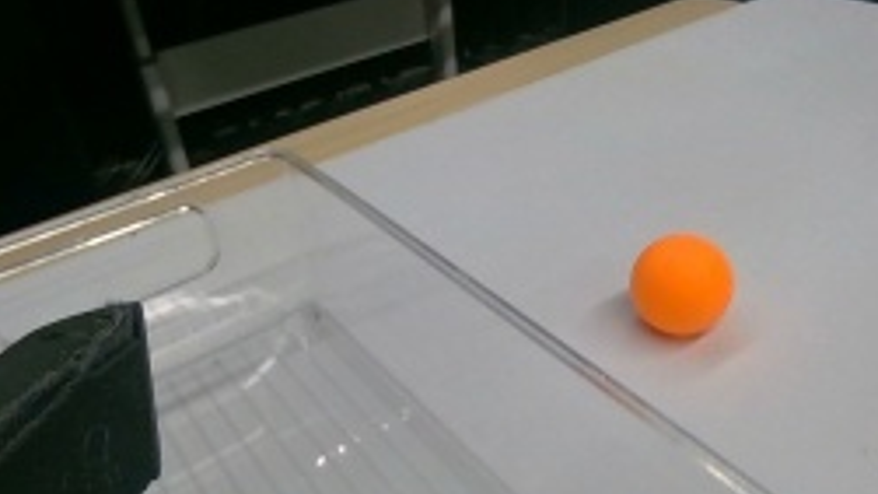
Query: I'd like to know the width of the small orange ball. I need it in mm. Digits only.
Result: 42
